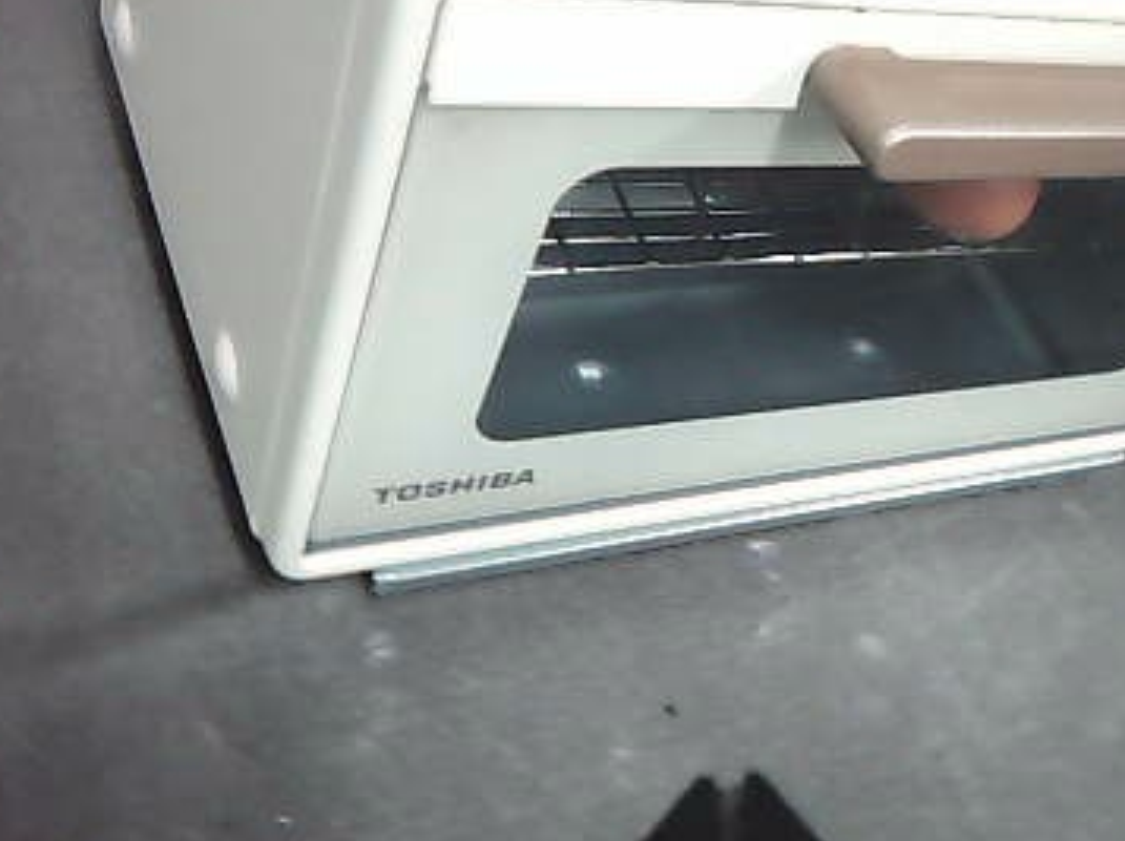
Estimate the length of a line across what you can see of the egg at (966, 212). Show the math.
Real size ≈ 2.9 cm
Endpoints: (918, 212), (1032, 212)
Apparent size = 1032 − 918 = 114 px
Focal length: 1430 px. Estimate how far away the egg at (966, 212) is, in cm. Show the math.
Distance from the camera = focal length × real size / apparent size = 1430 × 2.9 / 114 = 36.4 cm
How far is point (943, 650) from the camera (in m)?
0.443
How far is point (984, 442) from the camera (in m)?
0.454
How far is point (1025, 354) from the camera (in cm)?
52.5
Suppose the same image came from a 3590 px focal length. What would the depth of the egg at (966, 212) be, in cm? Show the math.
Distance from the camera = focal length × real size / apparent size = 3590 × 2.9 / 114 = 91.3 cm
